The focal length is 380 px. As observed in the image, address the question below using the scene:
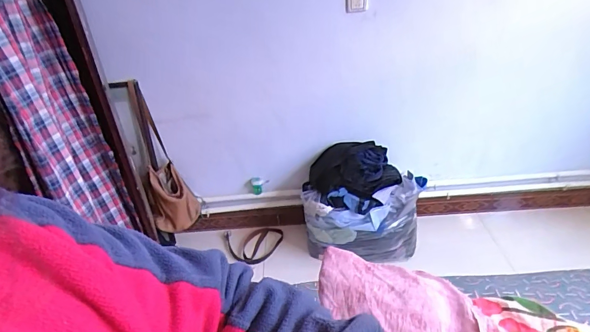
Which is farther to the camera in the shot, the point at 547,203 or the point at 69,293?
the point at 547,203

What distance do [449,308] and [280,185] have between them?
3.783ft

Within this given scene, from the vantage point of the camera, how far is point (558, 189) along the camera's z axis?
190.8 cm

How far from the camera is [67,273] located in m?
0.216

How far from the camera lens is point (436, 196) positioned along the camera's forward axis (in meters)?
1.875

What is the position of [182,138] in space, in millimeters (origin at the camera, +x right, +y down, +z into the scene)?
(-520, -128, 1776)

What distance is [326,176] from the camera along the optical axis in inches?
62.38

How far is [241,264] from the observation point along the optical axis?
38.4 centimetres

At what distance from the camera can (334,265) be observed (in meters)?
0.709

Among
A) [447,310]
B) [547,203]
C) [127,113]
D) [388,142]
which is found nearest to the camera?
[447,310]

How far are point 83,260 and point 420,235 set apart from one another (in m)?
1.921

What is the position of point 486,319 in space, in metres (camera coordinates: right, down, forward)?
(0.340, 0.272, 0.679)

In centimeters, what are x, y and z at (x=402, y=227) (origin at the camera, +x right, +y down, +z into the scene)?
(45.7, 26.1, 163.3)

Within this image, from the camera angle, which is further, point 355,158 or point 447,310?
point 355,158

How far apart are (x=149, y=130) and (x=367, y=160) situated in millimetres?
912

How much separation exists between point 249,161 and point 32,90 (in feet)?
3.290

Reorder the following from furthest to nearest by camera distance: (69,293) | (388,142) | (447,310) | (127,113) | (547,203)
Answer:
(547,203), (388,142), (127,113), (447,310), (69,293)

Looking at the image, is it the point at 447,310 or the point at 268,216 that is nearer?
the point at 447,310

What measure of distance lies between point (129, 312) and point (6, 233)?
0.080 meters

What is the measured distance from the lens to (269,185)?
1747 mm

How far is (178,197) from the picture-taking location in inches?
64.87

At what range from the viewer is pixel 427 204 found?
1900mm
